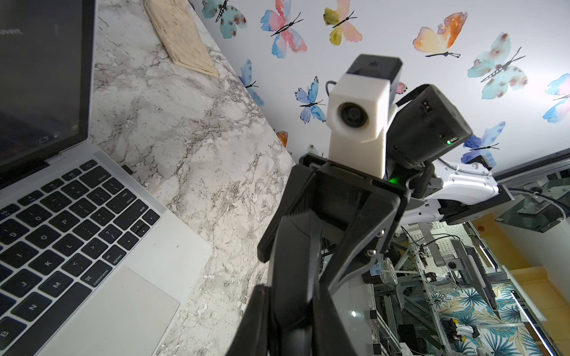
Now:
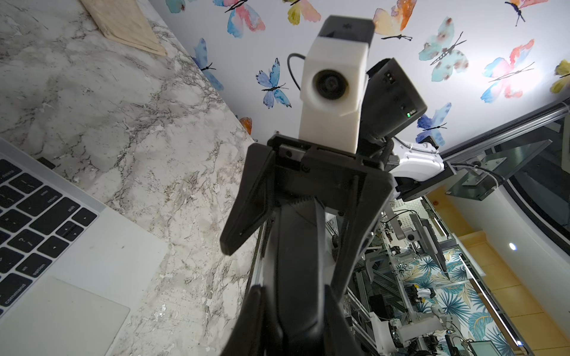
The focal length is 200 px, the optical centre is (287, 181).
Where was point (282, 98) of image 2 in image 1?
[318, 113]
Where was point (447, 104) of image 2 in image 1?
[500, 123]
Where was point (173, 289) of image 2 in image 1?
[214, 289]
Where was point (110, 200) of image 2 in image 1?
[170, 204]
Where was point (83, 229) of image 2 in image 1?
[149, 227]
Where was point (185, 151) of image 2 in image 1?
[230, 162]
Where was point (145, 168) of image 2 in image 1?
[197, 176]
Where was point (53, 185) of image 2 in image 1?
[131, 189]
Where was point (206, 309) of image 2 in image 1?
[240, 313]
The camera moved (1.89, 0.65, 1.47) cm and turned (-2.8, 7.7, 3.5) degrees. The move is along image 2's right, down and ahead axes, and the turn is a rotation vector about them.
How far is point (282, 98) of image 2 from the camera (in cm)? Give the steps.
In image 1: (318, 113)
Lens distortion: small
Corrected for the turn = (318, 113) rotated by (2.8, -7.7, -3.5) degrees = (287, 102)
Disparity in x = 287 - 282 = 5 px, too small to triangulate
Depth ≈ 69.0 cm
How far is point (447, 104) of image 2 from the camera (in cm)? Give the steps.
In image 1: (500, 123)
Lens distortion: small
Corrected for the turn = (500, 123) rotated by (2.8, -7.7, -3.5) degrees = (449, 109)
Disparity in y = 109 - 104 = 5 px, too small to triangulate
Depth ≈ 68.2 cm
